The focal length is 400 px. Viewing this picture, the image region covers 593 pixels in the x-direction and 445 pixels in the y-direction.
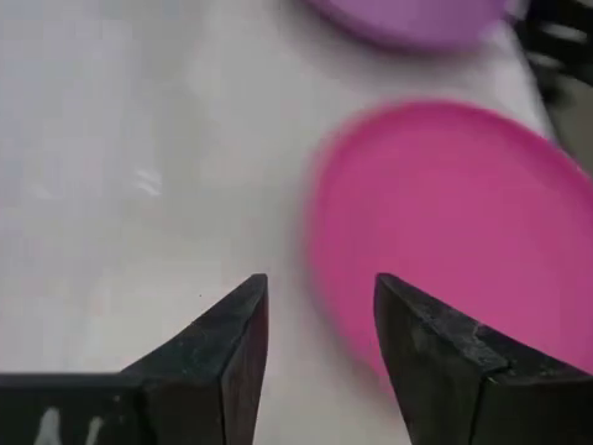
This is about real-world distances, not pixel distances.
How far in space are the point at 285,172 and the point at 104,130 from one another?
0.347 feet

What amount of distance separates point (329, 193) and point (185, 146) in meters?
0.087

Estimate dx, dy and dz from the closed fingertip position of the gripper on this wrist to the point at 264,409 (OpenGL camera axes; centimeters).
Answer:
(-2.1, -6.3, -6.7)

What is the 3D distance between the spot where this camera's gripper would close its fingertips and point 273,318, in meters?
0.093

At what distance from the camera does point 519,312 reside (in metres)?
0.225

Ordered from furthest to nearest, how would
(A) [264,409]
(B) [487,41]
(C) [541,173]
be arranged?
(B) [487,41] > (C) [541,173] > (A) [264,409]

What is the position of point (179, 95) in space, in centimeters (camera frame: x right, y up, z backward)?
(-7.2, 7.8, -24.5)

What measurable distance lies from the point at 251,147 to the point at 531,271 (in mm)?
182

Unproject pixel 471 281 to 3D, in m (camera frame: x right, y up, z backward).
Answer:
(0.099, -0.033, -0.228)

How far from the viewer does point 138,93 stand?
0.784 ft

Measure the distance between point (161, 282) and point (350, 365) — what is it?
100mm

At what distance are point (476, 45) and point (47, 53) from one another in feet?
1.042

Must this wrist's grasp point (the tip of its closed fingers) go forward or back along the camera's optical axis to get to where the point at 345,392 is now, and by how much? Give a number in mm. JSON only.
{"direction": "forward", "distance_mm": 78}

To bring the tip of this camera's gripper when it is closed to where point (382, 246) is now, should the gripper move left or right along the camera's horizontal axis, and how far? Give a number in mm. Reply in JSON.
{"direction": "right", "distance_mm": 41}

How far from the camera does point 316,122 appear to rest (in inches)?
10.22

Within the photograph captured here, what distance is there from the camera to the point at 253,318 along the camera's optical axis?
0.081 m

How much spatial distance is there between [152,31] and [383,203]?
18.9cm

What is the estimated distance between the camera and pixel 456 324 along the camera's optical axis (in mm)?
73

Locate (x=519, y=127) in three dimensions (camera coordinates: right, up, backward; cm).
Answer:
(15.1, 6.4, -27.4)

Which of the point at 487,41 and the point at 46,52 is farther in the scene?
the point at 487,41

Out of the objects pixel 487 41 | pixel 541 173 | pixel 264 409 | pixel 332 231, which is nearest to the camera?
pixel 264 409

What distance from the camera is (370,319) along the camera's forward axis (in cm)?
20.6

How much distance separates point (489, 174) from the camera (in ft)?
0.874

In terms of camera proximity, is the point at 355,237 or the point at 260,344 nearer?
the point at 260,344

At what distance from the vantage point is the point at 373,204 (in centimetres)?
23.6

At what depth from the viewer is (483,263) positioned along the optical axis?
0.772ft

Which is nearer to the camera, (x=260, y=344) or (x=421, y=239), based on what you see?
(x=260, y=344)
